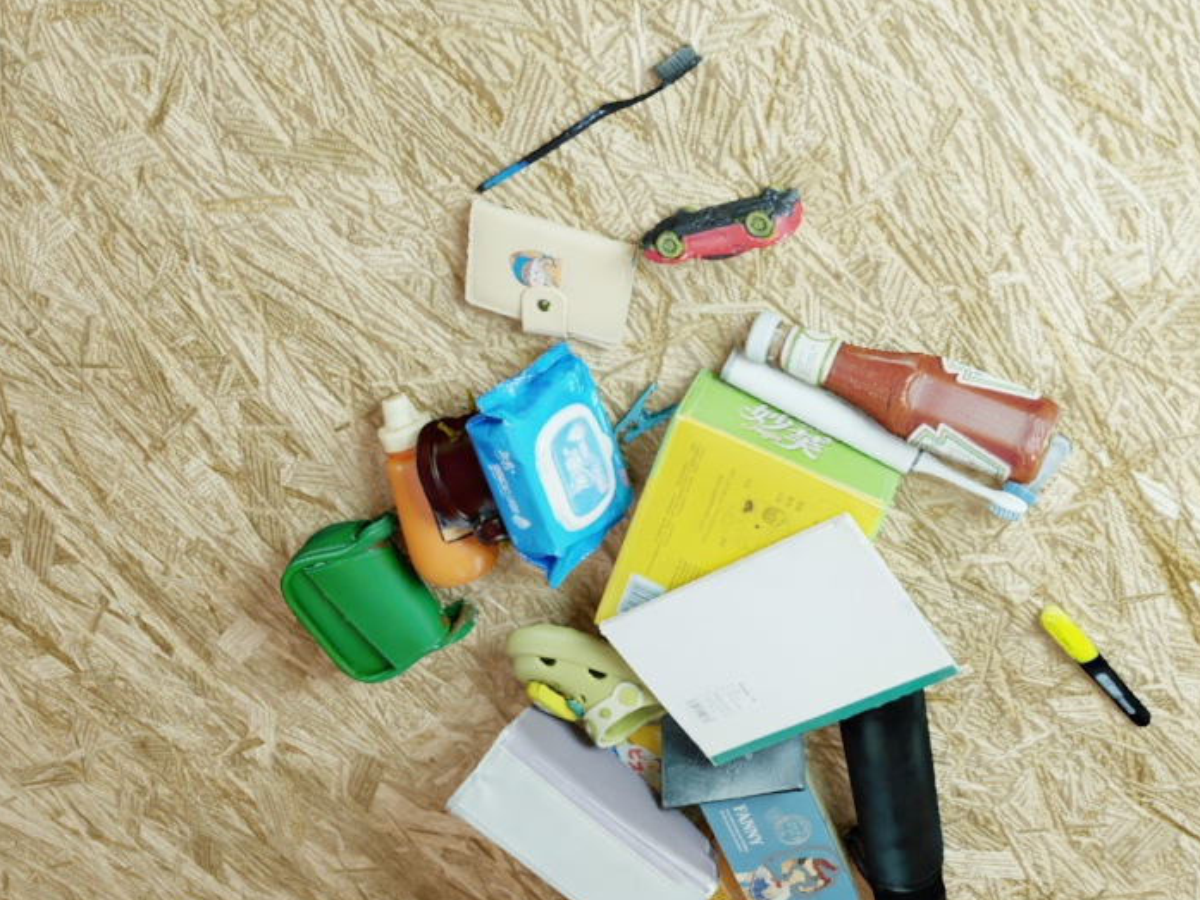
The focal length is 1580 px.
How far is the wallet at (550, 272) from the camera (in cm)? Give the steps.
Edge pixels: (466, 250), (630, 301)
Actual size across the line of sight ≈ 11.5 cm
Size in the image = √((630 − 466)² + (301 − 250)²) = 172 px
Distance from the camera = focal length × actual size ÷ size in the image = 1580 × 11.5 ÷ 172 = 105.6 cm
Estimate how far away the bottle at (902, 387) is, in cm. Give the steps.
Edge pixels: (759, 311), (1050, 457)
Actual size across the line of sight ≈ 21.0 cm
Size in the image = √((1050 − 759)² + (457 − 311)²) = 326 px
Distance from the camera = focal length × actual size ÷ size in the image = 1580 × 21.0 ÷ 326 = 101.8 cm
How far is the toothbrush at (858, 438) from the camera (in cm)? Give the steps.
Edge pixels: (727, 361), (1021, 517)
Actual size across the line of sight ≈ 22.1 cm
Size in the image = √((1021 − 727)² + (517 − 361)²) = 333 px
Distance from the camera = focal length × actual size ÷ size in the image = 1580 × 22.1 ÷ 333 = 104.9 cm
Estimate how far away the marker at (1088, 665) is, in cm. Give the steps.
Edge pixels: (1043, 607), (1148, 725)
Actual size across the line of sight ≈ 11.3 cm
Size in the image = √((1148 − 1043)² + (725 − 607)²) = 158 px
Distance from the camera = focal length × actual size ÷ size in the image = 1580 × 11.3 ÷ 158 = 113.0 cm
